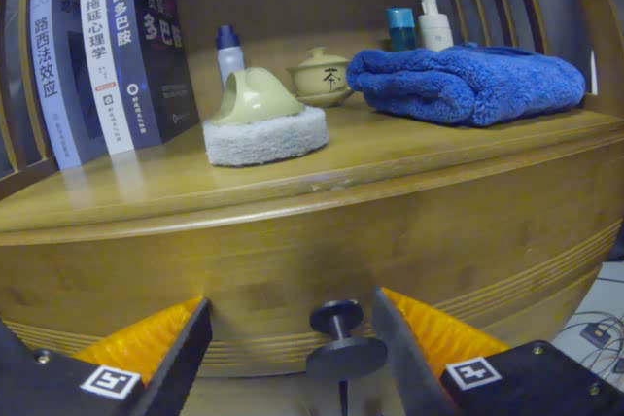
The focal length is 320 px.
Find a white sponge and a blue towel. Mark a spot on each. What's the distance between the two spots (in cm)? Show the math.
White sponge: at (271, 140), depth ≈ 17.2 cm
Blue towel: at (470, 84), depth ≈ 16.2 cm
Difference across the image ≈ 12.7 cm
Depth difference = 17.2 - 16.2 = 1.0 cm
Straight-line distance = sqrt(difference across the image^2 + depth difference^2) = sqrt(12.7^2 + 1.0^2) = 12.7 cm
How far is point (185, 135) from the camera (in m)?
0.351
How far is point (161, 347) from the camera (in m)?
0.094
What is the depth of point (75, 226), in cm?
14.3
